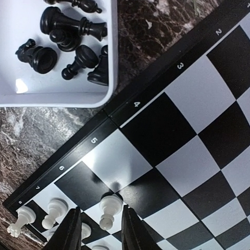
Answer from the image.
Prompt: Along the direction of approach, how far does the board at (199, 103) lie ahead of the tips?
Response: 2.2 cm

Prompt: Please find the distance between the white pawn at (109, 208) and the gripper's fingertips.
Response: 1.9 cm

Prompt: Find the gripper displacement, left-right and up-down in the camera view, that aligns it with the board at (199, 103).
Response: right 5.4 cm / up 6.0 cm

